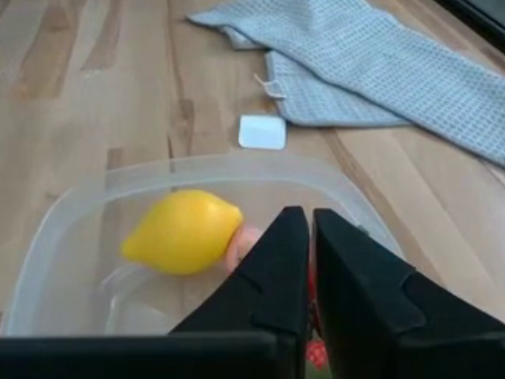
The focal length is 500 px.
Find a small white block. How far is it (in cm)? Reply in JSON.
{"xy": [264, 128], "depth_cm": 39.8}
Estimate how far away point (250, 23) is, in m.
0.55
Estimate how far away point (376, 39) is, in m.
0.54
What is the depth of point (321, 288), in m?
0.09
